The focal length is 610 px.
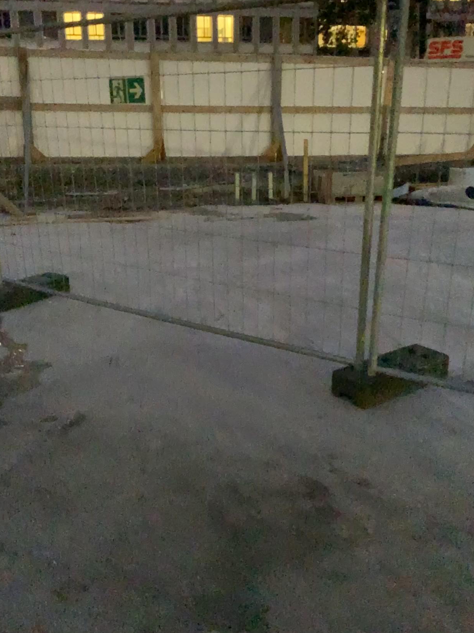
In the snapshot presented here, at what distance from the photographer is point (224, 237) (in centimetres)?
359

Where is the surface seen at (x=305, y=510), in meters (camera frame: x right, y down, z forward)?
(0.26, 0.74, 2.33)

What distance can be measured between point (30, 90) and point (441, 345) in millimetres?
3196

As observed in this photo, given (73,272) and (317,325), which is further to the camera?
(73,272)

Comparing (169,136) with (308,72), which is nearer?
(308,72)

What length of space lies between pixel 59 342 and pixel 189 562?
2264 millimetres

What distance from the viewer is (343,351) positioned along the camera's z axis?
343cm

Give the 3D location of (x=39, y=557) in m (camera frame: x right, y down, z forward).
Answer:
(-0.67, 0.81, 2.08)

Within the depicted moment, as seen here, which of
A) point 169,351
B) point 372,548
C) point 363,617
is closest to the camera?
point 363,617

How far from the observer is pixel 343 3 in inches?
110

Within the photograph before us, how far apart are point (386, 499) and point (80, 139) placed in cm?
296

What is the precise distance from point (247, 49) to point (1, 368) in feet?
7.42

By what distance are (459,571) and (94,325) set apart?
2.93m

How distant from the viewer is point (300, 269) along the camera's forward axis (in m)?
3.33

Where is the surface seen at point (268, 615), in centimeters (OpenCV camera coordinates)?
(9, 90, 185)

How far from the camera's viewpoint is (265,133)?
3.21 m

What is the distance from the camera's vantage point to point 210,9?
316 cm

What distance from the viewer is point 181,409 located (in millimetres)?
3111

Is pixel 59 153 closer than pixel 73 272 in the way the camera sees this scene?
Yes

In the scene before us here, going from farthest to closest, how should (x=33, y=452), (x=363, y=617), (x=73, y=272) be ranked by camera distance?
1. (x=73, y=272)
2. (x=33, y=452)
3. (x=363, y=617)

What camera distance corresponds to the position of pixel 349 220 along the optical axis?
3.08 metres

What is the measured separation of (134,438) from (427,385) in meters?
1.61

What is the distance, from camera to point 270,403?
10.4 ft
